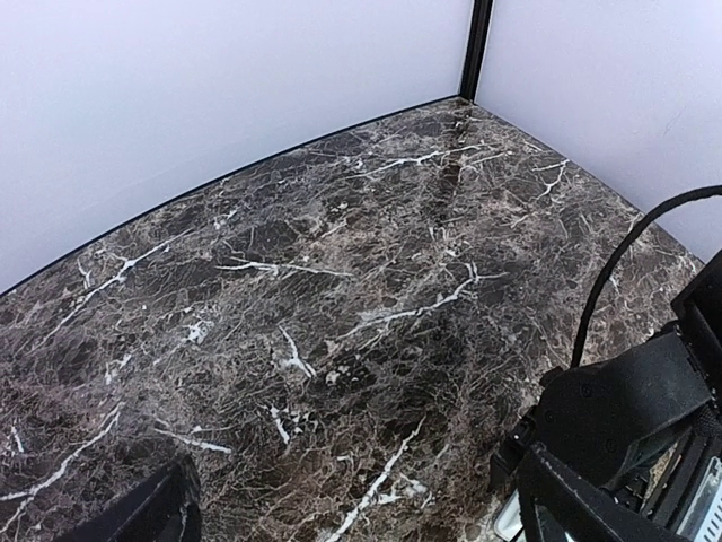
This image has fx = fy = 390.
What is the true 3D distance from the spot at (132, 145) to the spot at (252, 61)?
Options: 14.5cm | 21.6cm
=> 21.6cm
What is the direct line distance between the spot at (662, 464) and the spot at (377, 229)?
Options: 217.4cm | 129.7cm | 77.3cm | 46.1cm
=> 46.1cm
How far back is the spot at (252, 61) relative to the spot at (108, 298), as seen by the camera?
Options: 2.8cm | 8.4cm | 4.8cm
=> 8.4cm
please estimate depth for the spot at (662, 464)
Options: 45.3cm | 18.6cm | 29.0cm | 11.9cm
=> 29.0cm
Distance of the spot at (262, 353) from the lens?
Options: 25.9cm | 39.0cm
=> 39.0cm
